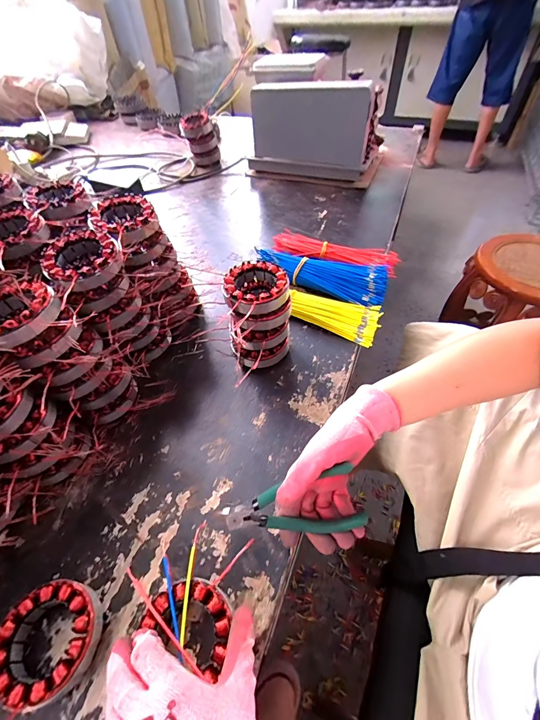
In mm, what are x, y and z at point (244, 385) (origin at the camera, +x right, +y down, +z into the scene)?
(-37, 38, 481)

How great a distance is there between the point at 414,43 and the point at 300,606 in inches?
111.49

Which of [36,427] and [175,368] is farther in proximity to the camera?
[175,368]

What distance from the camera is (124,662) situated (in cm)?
24.4

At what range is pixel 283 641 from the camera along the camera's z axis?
2.355 ft

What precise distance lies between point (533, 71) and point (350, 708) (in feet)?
8.914

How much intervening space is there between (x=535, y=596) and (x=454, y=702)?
0.136 meters

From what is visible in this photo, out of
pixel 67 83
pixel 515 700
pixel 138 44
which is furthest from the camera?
pixel 138 44

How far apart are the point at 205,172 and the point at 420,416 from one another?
940 mm

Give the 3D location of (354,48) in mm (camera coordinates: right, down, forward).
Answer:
(478, -1770, 1852)

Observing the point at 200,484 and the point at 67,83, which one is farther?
the point at 67,83

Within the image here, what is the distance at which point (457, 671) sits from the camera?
1.123ft

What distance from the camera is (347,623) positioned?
2.400ft

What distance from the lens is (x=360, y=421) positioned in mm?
310

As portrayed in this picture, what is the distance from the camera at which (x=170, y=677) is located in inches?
8.86

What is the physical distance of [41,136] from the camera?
1.071 m

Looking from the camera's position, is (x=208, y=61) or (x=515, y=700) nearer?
(x=515, y=700)

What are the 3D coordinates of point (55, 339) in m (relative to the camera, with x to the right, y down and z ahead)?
(-0.234, -0.023, 0.357)

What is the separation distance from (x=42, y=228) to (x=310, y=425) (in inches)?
18.09

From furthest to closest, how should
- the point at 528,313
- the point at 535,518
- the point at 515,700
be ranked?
the point at 528,313
the point at 535,518
the point at 515,700

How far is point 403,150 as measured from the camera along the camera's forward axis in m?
0.967

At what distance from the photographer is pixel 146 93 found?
5.131 feet

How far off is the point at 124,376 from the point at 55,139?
3.829ft
